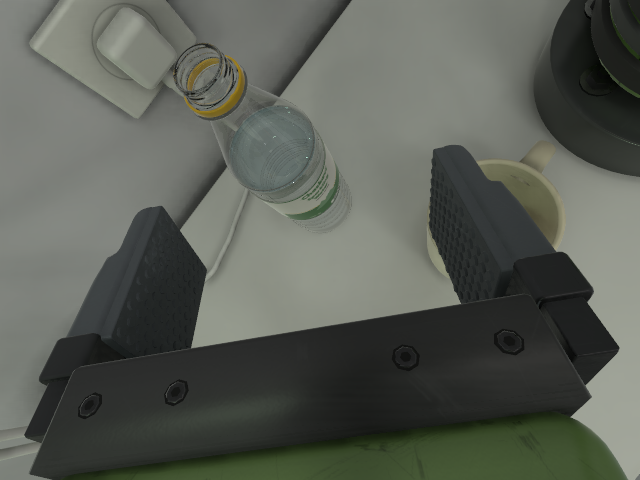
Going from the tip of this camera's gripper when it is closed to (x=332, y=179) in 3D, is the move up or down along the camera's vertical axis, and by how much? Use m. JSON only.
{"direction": "up", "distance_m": 0.038}

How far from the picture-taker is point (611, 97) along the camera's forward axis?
257mm

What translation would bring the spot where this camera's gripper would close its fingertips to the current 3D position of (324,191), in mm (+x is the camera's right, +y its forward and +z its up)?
(9, 127, 28)

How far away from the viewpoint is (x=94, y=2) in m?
0.22

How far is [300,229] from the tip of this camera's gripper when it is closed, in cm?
22.5

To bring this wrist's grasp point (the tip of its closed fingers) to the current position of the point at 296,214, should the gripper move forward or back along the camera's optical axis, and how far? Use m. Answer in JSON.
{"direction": "forward", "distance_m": 0.140}

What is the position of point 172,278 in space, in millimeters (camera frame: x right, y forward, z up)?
(-51, 119, -13)

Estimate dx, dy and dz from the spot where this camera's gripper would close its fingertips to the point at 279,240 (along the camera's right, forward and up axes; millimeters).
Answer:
(-37, 228, -9)

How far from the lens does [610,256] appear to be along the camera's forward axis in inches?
10.90

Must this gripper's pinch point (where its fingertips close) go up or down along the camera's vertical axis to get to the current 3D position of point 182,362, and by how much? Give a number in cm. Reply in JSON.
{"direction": "down", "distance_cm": 3.3}

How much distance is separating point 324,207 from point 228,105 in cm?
13.2

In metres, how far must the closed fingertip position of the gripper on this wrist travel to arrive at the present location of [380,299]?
0.21

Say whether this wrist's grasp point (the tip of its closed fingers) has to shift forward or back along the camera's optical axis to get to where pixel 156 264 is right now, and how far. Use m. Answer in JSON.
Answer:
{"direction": "back", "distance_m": 0.021}

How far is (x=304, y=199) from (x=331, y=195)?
35 millimetres

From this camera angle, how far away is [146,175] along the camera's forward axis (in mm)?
333

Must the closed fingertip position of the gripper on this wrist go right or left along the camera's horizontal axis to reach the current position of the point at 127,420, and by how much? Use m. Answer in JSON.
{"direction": "left", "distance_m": 0.029}

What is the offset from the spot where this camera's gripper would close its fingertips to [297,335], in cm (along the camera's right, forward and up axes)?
(0.1, -6.3, -2.8)

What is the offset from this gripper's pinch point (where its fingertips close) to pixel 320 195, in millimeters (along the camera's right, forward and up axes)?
(6, 126, 24)

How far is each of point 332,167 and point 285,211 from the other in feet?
0.16

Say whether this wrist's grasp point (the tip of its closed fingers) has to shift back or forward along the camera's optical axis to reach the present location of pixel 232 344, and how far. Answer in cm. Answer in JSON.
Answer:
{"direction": "back", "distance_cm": 6.2}
